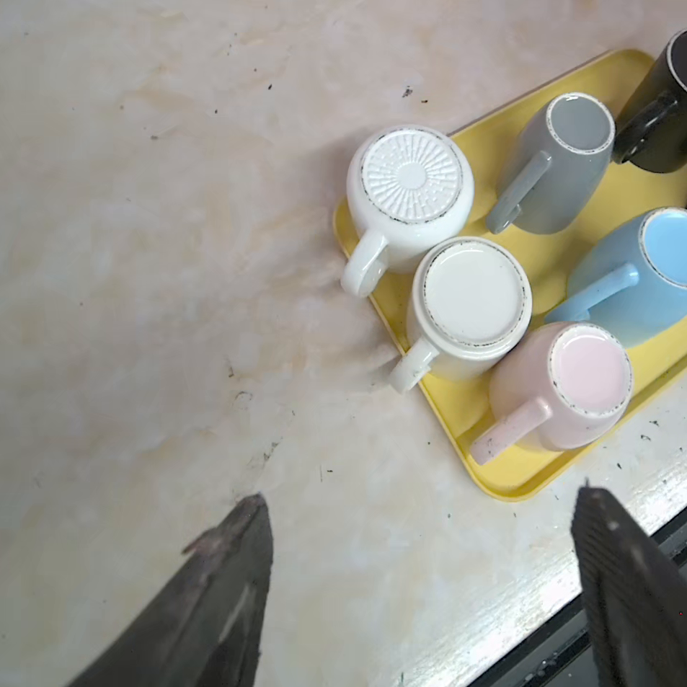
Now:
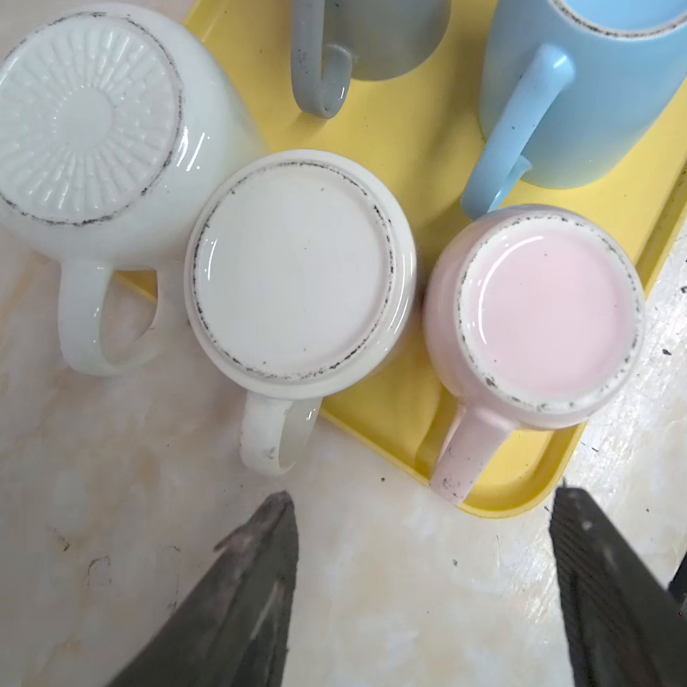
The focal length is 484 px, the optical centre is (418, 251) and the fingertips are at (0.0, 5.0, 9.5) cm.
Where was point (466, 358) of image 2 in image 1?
[547, 369]
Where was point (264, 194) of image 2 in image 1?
[475, 252]
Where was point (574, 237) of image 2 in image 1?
[614, 348]
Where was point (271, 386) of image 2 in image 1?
[439, 338]
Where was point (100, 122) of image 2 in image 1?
[418, 181]
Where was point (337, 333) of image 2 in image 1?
[482, 332]
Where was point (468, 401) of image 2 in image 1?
[531, 395]
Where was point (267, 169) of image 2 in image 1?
[480, 243]
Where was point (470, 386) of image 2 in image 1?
[539, 385]
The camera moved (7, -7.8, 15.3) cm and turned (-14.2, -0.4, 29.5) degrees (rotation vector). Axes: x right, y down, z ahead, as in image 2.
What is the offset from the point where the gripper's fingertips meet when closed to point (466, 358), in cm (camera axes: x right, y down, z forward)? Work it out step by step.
Same point in image 1: (547, 369)
Lens distortion: small
Without the rotation = (547, 369) rotated by (14.2, 0.4, -29.5) degrees = (560, 174)
Parallax in y = 174 - 358 = -184 px
Pixels from centre = 174 - 251 = -77 px
Depth = (focal length · move down - pixels from centre · move ahead) / parallax = (484 · (-7.8) - (-77) · 15.3) / (-184) = (-3775.2 - (-1178.1)) / (-184) = -2597.1 / (-184) = 14.1 cm
Right of the camera ≈ 1.4 cm
Down from the camera ≈ 2.9 cm
Offset = (right, down, depth) - fingertips = (1.4, 2.9, 14.1) - (0.0, 5.0, 9.5) = (1.4, -2.1, 4.6) cm
Between the fingers? no
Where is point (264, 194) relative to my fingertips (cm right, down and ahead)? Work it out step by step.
Same point in image 1: (475, 252)
Lens distortion: small
Without the rotation = (475, 252) rotated by (14.2, 0.4, -29.5) degrees = (442, 104)
Parallax in x = 442 - 264 = 178 px
Pixels from centre = 442 - 418 = 24 px
Depth = (focal length · move right - pixels from centre · move ahead) / parallax = (484 · 7 - 24 · 15.3) / 178 = (3388 - 367.2) / 178 = 3020.8 / 178 = 17.0 cm
Right of the camera = (x - centre x) · depth / focal length = (264 - 418) · 17.0 / 484 = -5.4 cm
Down from the camera = (y - centre y) · depth / focal length = (194 - 251) · 17.0 / 484 = -2.0 cm
Offset = (right, down, depth) - fingertips = (-5.4, -2.0, 17.0) - (0.0, 5.0, 9.5) = (-5.4, -7.0, 7.5) cm
Between the fingers? no
